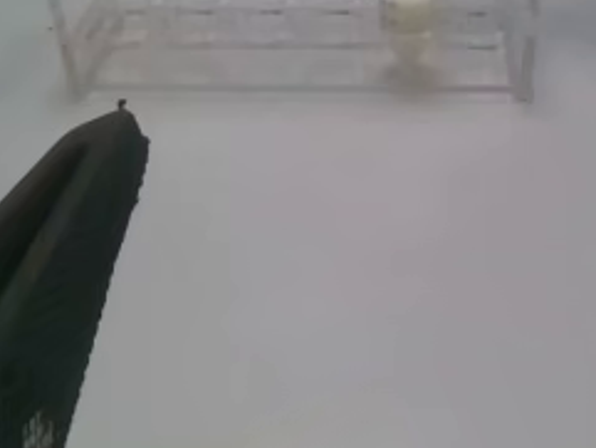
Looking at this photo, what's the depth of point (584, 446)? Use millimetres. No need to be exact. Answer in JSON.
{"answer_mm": 256}
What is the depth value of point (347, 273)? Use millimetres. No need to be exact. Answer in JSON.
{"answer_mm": 321}
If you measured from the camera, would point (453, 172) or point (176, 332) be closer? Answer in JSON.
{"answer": "point (176, 332)"}
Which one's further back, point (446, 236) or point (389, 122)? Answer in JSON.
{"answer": "point (389, 122)"}
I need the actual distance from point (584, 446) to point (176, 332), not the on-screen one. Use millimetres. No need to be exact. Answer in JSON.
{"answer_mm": 150}
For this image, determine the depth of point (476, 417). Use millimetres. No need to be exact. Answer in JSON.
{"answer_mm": 269}
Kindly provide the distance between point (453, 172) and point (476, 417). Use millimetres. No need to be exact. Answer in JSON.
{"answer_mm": 129}
